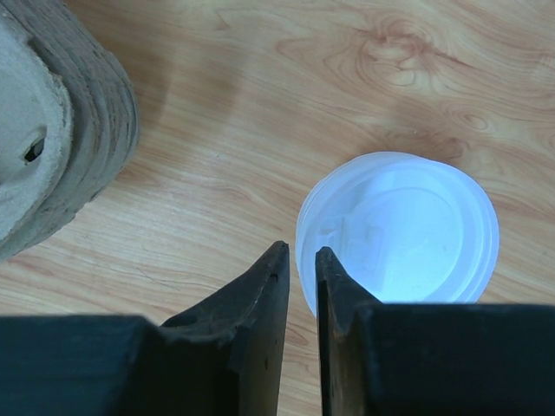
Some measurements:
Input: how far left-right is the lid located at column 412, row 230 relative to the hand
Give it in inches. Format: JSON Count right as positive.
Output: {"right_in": 2.0}
